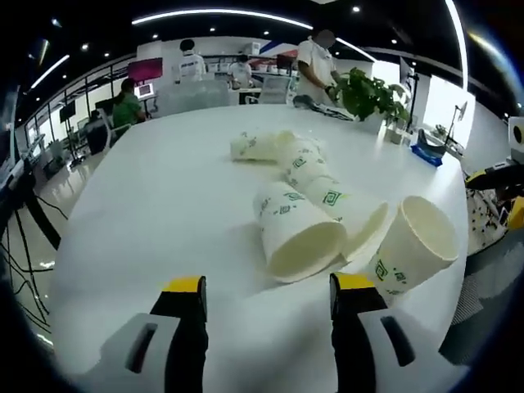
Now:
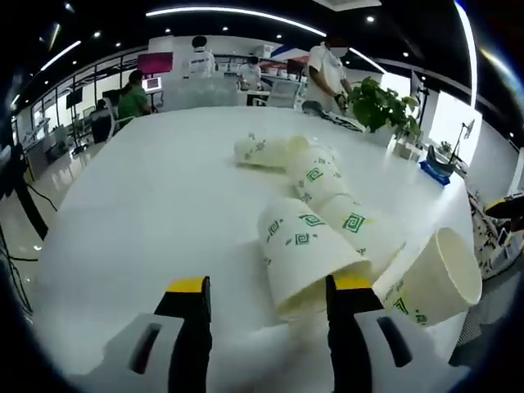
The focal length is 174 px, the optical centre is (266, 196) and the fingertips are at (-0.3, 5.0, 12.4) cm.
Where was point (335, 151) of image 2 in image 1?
[321, 141]
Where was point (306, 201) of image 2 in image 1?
[294, 185]
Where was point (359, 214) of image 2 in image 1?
[335, 191]
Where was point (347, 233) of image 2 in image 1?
[326, 207]
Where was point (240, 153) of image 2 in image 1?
[235, 150]
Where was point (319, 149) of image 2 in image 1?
[304, 141]
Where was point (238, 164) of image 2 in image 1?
[234, 160]
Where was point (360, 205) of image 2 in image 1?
[338, 183]
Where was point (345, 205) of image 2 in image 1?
[325, 185]
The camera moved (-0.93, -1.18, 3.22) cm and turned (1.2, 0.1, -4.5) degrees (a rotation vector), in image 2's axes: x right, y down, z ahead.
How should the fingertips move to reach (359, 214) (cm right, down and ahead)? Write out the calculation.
In image 1: (335, 191)
Lens distortion: too large to triangulate
Depth ≈ 13.6 cm
Right of the camera ≈ 8.1 cm
Down from the camera ≈ 1.6 cm
Offset = (right, down, depth) - fingertips = (8.1, 1.6, 13.6) - (-0.3, 5.0, 12.4) = (8.4, -3.4, 1.2) cm
Would closing now pinch that exact spot? no
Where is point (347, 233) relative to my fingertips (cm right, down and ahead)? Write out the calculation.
In image 1: (326, 207)
Lens distortion: too large to triangulate
Depth ≈ 13.1 cm
Right of the camera ≈ 6.7 cm
Down from the camera ≈ 3.1 cm
Offset = (right, down, depth) - fingertips = (6.7, 3.1, 13.1) - (-0.3, 5.0, 12.4) = (7.0, -1.9, 0.7) cm
Would closing now pinch that exact spot? no
